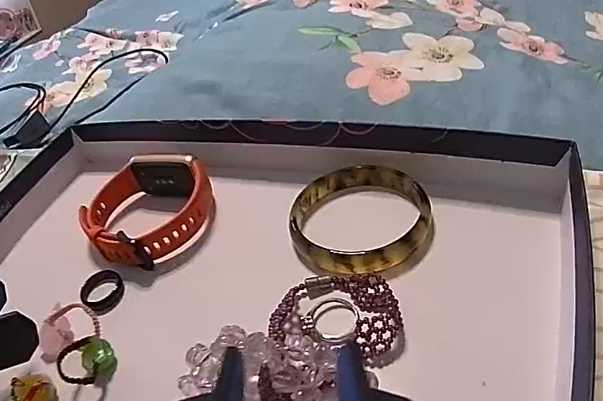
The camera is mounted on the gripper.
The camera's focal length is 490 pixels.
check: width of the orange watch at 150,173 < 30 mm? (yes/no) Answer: No.
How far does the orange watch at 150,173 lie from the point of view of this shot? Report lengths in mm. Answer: Approx. 252 mm.
